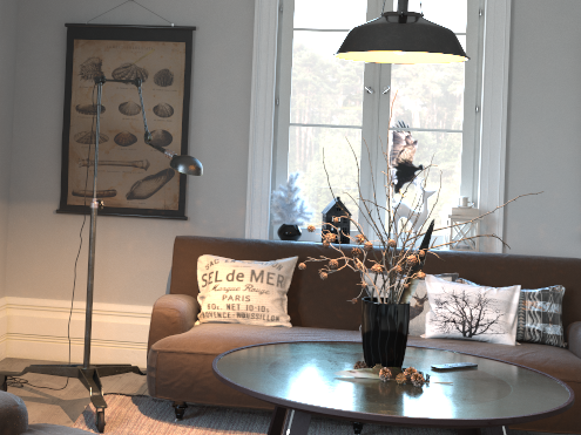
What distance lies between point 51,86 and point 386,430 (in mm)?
2779

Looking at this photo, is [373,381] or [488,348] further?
[488,348]

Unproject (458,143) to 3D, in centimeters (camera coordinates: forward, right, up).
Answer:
(604, 95, 43)

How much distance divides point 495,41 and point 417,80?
0.48m

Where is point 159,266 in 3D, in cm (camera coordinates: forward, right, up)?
(613, -77, -29)

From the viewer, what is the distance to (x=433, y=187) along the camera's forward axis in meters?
6.06

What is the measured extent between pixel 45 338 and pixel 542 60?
3.28m

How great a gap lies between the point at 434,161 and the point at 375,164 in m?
0.34

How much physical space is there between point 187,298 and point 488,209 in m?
1.82

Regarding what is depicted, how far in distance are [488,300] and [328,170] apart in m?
1.37

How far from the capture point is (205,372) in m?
4.78

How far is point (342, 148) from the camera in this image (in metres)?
6.08

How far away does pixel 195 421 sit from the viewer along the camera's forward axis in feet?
16.3

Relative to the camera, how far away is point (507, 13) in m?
5.90

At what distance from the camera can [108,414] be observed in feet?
15.9

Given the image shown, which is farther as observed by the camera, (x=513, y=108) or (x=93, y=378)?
(x=513, y=108)

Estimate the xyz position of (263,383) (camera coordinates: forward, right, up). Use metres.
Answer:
(3.68, -0.10, -0.57)

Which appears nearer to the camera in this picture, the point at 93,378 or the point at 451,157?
the point at 93,378

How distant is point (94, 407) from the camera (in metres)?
4.99

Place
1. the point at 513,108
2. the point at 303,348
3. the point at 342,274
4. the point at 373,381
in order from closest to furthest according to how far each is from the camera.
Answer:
the point at 373,381
the point at 303,348
the point at 342,274
the point at 513,108

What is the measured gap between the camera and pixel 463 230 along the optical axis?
586 cm

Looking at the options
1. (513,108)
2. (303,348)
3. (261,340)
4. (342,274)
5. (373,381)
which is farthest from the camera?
(513,108)

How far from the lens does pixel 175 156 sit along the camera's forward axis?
4.62m
